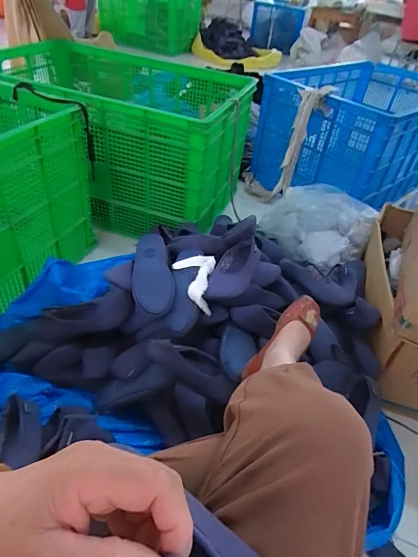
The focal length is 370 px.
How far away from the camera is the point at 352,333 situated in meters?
1.048

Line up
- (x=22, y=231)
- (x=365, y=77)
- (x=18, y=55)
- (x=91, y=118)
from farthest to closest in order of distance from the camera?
(x=365, y=77) > (x=18, y=55) > (x=91, y=118) > (x=22, y=231)

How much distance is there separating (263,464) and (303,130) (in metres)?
1.644

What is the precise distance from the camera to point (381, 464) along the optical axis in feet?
2.703

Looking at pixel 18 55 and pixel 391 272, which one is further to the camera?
pixel 18 55

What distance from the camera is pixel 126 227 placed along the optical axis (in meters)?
1.593

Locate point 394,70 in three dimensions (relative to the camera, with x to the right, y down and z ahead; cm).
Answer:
(118.4, -132.8, 236.9)

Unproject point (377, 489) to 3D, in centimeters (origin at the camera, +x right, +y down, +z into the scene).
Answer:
(37.5, 47.0, 82.4)

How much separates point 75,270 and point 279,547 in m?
1.146

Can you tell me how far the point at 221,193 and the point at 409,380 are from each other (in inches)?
41.41

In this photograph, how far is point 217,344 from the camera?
0.945 metres

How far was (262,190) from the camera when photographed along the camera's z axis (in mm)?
1997

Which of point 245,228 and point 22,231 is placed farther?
point 22,231

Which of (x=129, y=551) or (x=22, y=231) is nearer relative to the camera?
(x=129, y=551)

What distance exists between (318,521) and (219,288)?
61.9 centimetres

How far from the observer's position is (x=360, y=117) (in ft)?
5.444

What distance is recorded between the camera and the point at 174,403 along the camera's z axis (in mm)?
884

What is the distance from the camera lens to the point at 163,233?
1.476 metres

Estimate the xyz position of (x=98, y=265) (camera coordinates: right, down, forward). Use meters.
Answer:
(-0.419, -0.051, 1.410)

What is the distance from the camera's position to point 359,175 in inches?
64.59

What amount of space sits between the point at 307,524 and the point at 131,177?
1.326 m

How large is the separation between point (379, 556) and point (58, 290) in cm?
103.5

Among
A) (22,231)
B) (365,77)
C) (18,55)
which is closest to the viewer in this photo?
(22,231)
